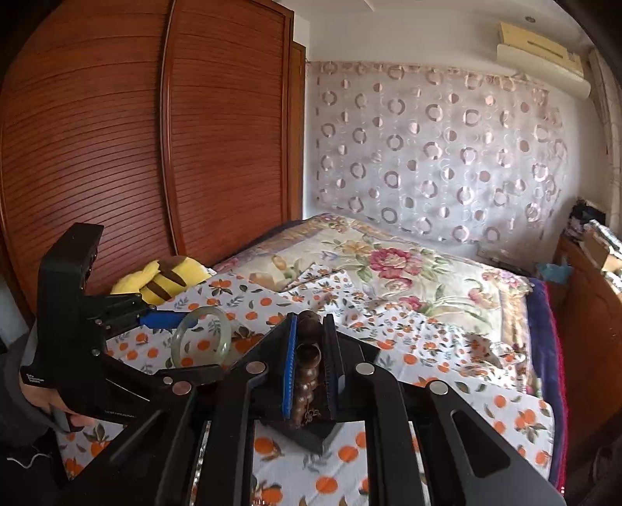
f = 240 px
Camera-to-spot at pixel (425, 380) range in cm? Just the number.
26.2

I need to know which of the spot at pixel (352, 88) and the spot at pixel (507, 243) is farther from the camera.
spot at pixel (352, 88)

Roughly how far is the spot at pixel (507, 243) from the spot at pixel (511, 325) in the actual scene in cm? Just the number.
122.2

